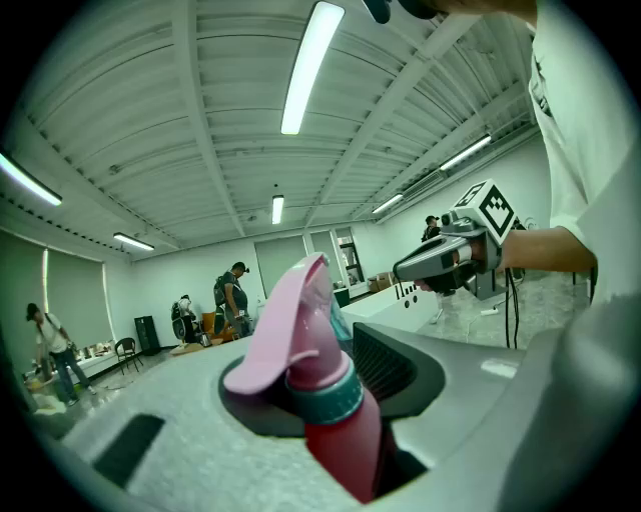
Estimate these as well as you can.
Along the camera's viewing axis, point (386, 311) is 1.7 meters out.
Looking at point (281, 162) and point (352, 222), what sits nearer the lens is point (281, 162).
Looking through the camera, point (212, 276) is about 3.6 meters away.
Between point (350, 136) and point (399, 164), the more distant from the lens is point (399, 164).
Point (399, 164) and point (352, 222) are 2.6 meters apart.
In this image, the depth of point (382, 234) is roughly 5.4 meters.
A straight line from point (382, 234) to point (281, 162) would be 4.5 meters long.
